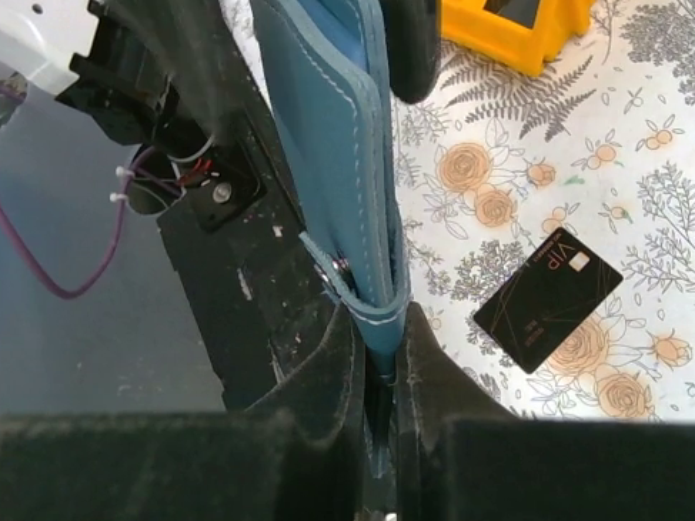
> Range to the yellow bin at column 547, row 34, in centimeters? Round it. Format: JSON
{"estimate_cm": 35}
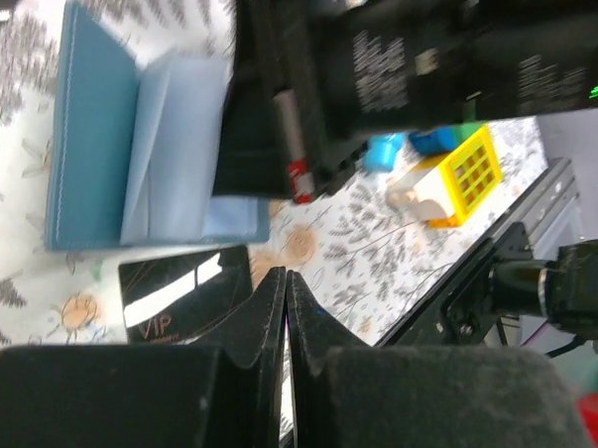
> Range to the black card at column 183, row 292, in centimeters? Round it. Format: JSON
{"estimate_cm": 24}
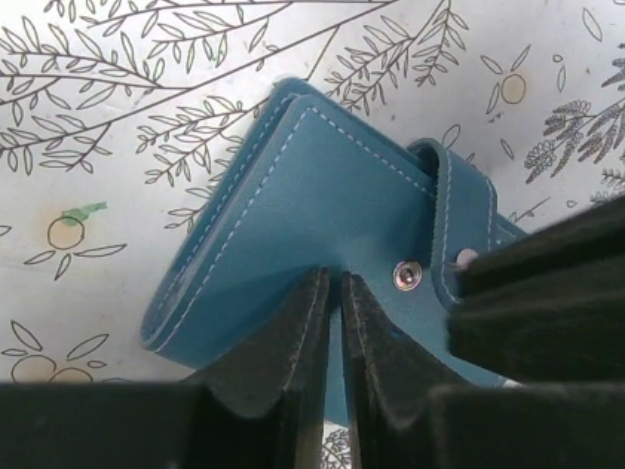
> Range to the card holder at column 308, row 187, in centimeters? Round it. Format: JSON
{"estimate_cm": 14}
